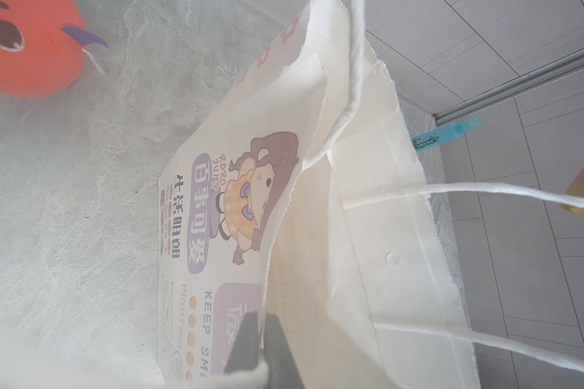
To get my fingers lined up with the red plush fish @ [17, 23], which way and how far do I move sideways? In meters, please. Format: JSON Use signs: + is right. {"right_m": -0.207}
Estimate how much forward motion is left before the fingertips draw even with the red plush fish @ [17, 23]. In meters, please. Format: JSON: {"result_m": 0.193}
